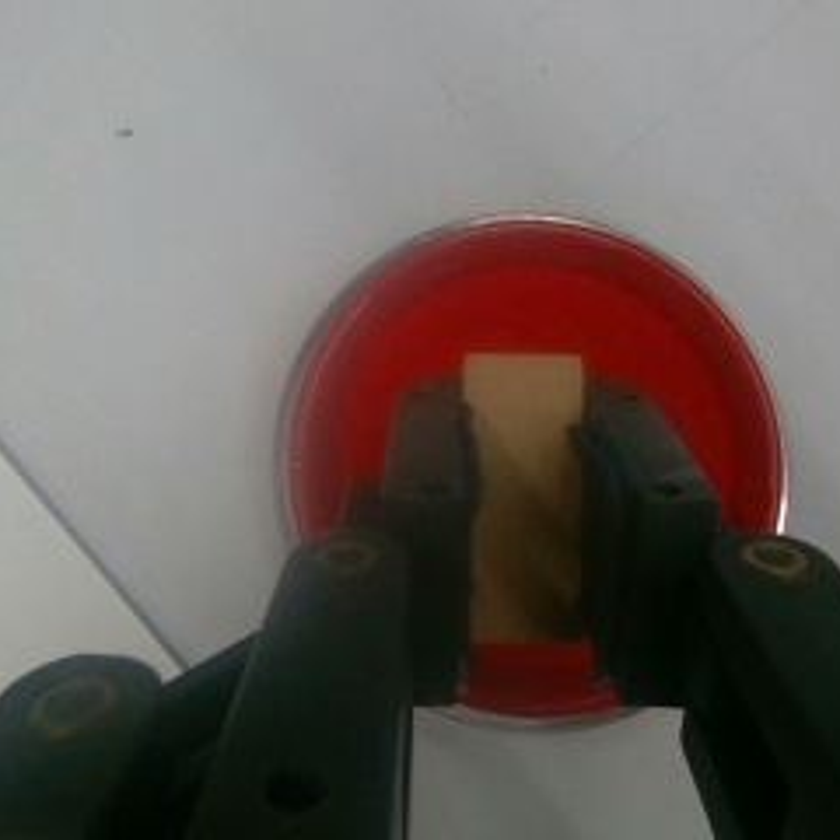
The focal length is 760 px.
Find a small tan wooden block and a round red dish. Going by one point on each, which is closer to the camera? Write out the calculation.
Small tan wooden block: pixel (523, 390), depth ≈ 9.3 cm
Round red dish: pixel (512, 285), depth ≈ 12.1 cm
Comparison: 9.3 < 12.1
Closer: small tan wooden block
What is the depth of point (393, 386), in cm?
11.8
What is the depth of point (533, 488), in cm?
9.2
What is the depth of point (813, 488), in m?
0.133
